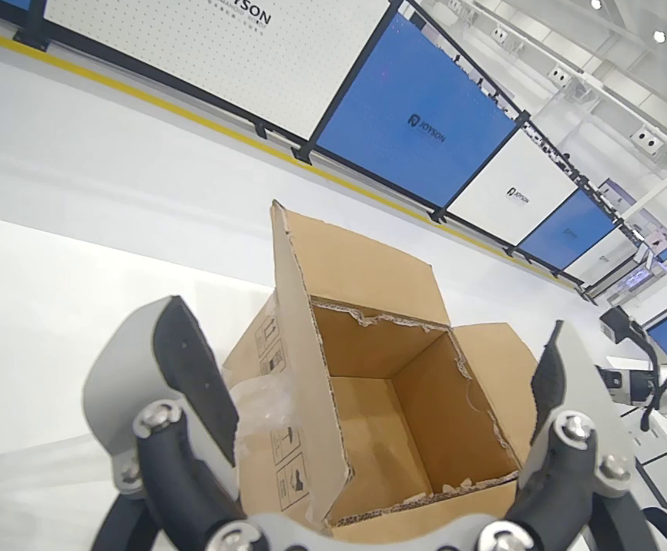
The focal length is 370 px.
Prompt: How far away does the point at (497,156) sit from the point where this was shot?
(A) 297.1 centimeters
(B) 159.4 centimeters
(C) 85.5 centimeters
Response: (A) 297.1 centimeters

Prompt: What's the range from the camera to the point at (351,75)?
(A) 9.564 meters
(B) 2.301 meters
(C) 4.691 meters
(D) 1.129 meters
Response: (B) 2.301 meters

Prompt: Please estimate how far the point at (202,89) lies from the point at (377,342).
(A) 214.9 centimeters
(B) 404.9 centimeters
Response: (A) 214.9 centimeters

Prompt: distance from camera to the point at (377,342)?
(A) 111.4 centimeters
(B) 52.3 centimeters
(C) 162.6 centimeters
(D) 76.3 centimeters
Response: (B) 52.3 centimeters

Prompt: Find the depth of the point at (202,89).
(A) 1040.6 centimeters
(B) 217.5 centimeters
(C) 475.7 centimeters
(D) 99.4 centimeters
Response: (B) 217.5 centimeters

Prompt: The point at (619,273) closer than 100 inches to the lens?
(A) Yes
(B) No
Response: (B) No

